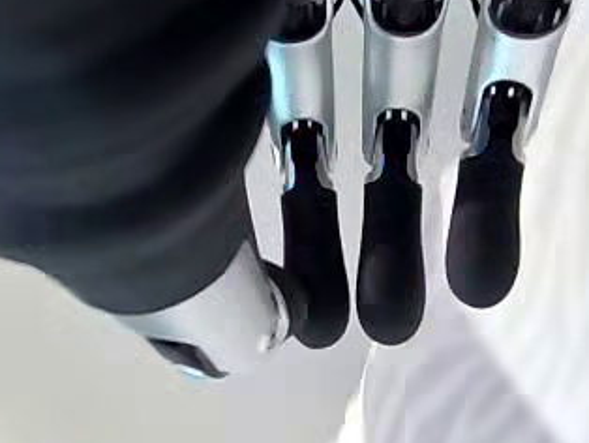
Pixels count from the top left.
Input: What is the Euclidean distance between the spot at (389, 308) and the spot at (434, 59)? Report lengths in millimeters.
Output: My estimate is 57 mm.
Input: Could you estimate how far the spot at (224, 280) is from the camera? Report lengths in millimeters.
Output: Close to 95 mm.
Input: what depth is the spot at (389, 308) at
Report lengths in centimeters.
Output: The camera is 13.9 cm from the spot at (389, 308).
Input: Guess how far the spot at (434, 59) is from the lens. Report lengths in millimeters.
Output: It's about 129 mm away.
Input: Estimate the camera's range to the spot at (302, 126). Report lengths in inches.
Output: About 5.5 in from the camera.
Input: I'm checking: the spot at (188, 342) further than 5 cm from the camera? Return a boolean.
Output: True
